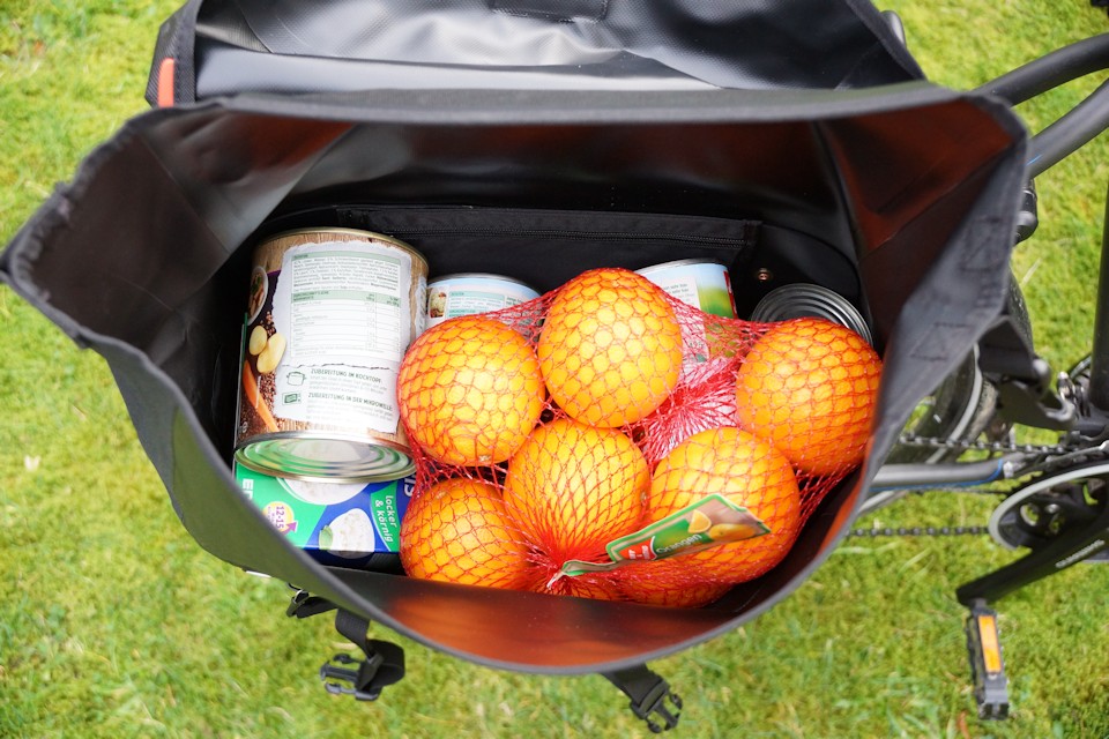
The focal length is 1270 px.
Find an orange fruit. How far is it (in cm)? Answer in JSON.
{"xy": [610, 348], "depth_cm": 64.7}
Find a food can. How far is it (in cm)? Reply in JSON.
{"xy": [327, 356], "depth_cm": 66.0}
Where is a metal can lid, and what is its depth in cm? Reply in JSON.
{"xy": [325, 458], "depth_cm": 69.8}
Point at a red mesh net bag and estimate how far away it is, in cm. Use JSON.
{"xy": [623, 442], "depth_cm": 66.7}
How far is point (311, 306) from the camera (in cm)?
66.4
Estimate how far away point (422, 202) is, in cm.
72.4
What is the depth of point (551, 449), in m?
0.66
